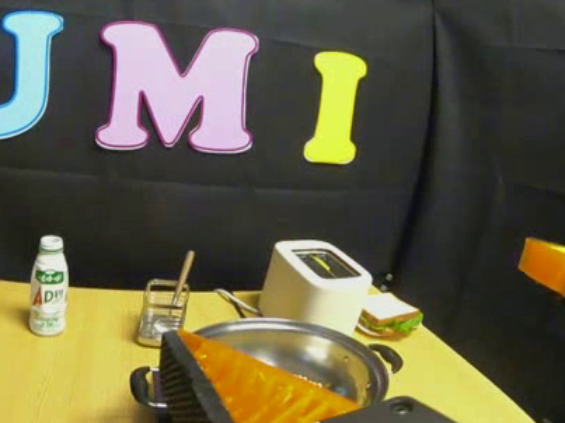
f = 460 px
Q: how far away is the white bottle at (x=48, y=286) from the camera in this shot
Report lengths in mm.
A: 645 mm
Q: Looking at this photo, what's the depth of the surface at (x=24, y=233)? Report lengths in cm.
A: 86.7 cm
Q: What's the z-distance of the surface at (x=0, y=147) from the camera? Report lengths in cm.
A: 79.3 cm
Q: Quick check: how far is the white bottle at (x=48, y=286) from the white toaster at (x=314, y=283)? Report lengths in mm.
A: 428 mm
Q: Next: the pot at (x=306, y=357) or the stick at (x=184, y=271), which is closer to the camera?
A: the pot
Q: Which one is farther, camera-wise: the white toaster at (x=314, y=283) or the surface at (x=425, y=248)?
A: the surface at (x=425, y=248)
